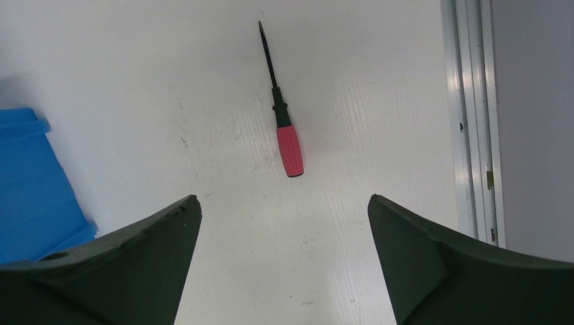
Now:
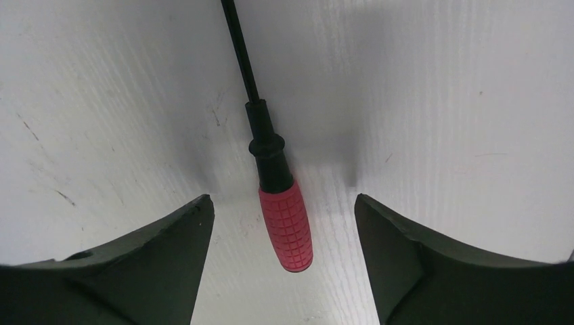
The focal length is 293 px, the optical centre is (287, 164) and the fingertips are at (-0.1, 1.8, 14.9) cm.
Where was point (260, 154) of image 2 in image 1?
[277, 109]
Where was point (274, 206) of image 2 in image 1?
[283, 133]
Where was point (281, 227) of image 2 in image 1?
[286, 145]
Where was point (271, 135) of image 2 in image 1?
[282, 103]
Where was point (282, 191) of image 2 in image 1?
[287, 126]
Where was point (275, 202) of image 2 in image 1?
[283, 130]
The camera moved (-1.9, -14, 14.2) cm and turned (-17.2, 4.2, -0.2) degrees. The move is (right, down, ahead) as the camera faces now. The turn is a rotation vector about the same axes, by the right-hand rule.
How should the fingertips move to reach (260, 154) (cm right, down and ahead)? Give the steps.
Match in image 1: (277, 109)
Lens distortion: small
With the camera's turn undone = (277, 109) rotated by (17.2, -4.2, 0.2) degrees = (253, 9)
Parallax in y = 9 - 154 = -145 px
Pixels from centre = 9 - 164 = -155 px
Depth = (focal length * move down - pixels from centre * move ahead) / parallax = (293 * (-14) - (-155) * 14.2) / (-145) = (-4102 - (-2201)) / (-145) = -1901 / (-145) = 13.1 cm
Right of the camera = (x - centre x) * depth / focal length = (260 - 287) * 13.1 / 293 = -1.2 cm
Down from the camera = (y - centre y) * depth / focal length = (154 - 164) * 13.1 / 293 = -0.4 cm
From the fingertips = (right, down, depth) - fingertips = (-1.2, -0.4, 13.1) - (-0.1, 1.8, 14.9) = (-1.1, -2.2, -1.8) cm
Between the fingers? no
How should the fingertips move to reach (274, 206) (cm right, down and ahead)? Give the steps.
Match in image 1: (283, 133)
Lens distortion: small
With the camera's turn undone = (283, 133) rotated by (17.2, -4.2, 0.2) degrees = (260, 38)
Parallax in y = 38 - 206 = -168 px
Pixels from centre = 38 - 164 = -126 px
Depth = (focal length * move down - pixels from centre * move ahead) / parallax = (293 * (-14) - (-126) * 14.2) / (-168) = (-4102 - (-1789.2)) / (-168) = -2312.8 / (-168) = 13.8 cm
Right of the camera = (x - centre x) * depth / focal length = (274 - 287) * 13.8 / 293 = -0.6 cm
Down from the camera = (y - centre y) * depth / focal length = (206 - 164) * 13.8 / 293 = 2.0 cm
From the fingertips = (right, down, depth) - fingertips = (-0.6, 2.0, 13.8) - (-0.1, 1.8, 14.9) = (-0.5, 0.2, -1.1) cm
Between the fingers? yes
